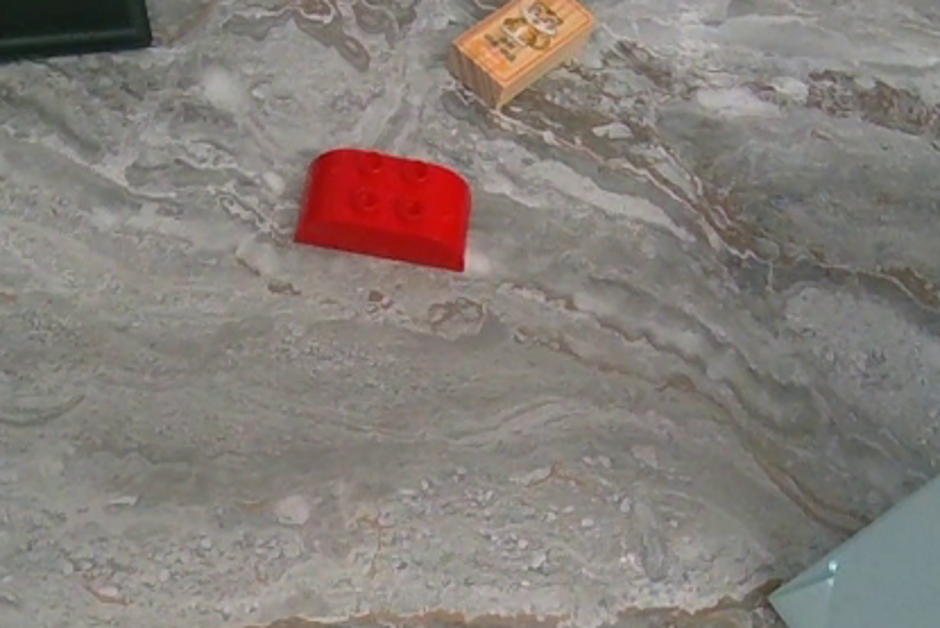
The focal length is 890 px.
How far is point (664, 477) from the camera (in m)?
0.317
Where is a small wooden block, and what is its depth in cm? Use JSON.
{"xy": [537, 30], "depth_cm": 36.4}
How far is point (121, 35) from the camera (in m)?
0.341
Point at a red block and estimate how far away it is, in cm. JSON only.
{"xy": [372, 202], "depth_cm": 31.5}
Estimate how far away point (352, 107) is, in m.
0.353
